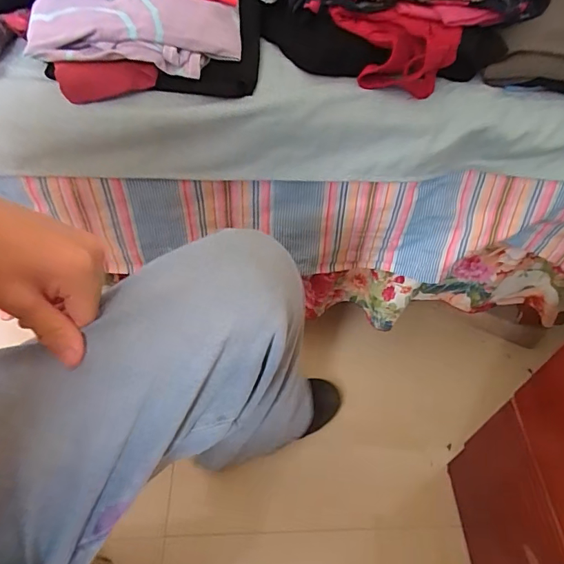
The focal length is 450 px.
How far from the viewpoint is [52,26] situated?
1.533 feet

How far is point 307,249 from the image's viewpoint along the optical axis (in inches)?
24.48

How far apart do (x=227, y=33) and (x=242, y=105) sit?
0.263 ft

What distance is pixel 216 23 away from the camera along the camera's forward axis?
0.499 metres

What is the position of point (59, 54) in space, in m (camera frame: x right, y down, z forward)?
(-0.225, -0.232, 0.462)

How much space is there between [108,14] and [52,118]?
129 mm

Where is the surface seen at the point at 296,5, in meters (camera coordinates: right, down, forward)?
(0.017, -0.333, 0.538)

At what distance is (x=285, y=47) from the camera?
55.4 cm

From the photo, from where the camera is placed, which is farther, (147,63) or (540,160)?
(540,160)

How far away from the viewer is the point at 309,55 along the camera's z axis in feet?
1.766

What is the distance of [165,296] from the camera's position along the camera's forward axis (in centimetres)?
32.7

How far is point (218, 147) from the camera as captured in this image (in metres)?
0.520

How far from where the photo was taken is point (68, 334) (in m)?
0.323

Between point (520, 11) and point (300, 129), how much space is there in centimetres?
29.9

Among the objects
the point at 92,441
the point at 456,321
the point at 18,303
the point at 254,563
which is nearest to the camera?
the point at 18,303

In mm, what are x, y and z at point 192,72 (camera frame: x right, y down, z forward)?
(-97, -227, 486)

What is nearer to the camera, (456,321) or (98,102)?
(98,102)

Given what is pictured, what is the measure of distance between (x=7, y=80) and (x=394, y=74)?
0.420 m

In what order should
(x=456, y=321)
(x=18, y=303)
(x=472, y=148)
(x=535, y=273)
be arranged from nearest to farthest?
(x=18, y=303)
(x=472, y=148)
(x=535, y=273)
(x=456, y=321)

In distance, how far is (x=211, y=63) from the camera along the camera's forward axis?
0.491 metres

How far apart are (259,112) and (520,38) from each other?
0.332m

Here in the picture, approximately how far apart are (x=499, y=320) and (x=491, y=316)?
0.055 ft

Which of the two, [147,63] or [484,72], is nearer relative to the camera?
[147,63]
